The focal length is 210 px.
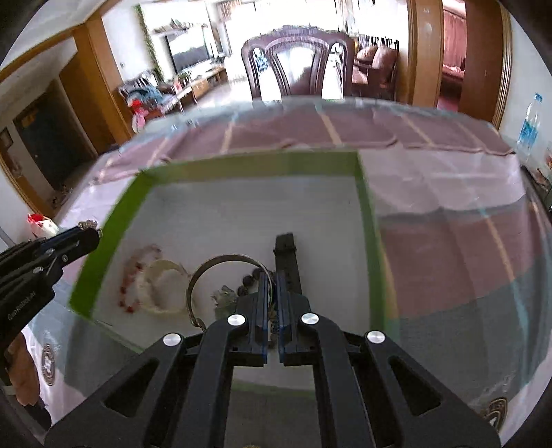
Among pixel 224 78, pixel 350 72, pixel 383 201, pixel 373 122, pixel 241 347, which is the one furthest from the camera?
pixel 224 78

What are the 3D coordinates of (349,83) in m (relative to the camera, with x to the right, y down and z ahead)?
(0.295, -0.546, 0.649)

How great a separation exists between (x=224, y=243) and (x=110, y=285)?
0.15 metres

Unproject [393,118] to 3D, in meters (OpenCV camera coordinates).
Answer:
(0.267, -0.237, 0.374)

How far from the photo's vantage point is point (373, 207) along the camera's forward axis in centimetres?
14.2

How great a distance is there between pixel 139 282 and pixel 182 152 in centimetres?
30.6

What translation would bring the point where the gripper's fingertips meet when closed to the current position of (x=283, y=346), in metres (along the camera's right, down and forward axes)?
(0.003, 0.008, -0.061)

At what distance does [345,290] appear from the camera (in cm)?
17.4

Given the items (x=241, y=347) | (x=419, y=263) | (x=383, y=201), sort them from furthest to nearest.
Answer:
(x=383, y=201), (x=419, y=263), (x=241, y=347)

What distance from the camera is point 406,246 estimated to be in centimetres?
19.4

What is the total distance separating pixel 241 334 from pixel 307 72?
87.4 centimetres

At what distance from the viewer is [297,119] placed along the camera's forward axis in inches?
15.94

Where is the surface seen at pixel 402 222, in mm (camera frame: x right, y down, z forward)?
(150, -3, 213)

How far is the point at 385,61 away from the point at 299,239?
2.44m

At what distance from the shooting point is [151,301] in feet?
0.56

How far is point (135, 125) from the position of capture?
230.3 cm

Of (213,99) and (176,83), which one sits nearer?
(176,83)

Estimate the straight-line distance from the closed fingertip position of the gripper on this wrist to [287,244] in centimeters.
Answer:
6.5

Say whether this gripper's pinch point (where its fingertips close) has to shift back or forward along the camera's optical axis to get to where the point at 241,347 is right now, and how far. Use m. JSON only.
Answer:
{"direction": "back", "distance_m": 0.063}

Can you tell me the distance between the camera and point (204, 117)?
0.50 metres

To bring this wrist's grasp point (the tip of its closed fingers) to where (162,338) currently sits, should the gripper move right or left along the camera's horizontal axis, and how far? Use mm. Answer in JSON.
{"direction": "left", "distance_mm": 42}

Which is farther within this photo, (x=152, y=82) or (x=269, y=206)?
(x=152, y=82)

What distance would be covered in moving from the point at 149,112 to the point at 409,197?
3111 mm

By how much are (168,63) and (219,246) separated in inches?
169.07

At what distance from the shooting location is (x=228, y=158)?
219 millimetres

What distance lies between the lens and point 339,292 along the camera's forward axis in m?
0.17

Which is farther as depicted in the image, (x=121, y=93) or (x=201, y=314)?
(x=121, y=93)
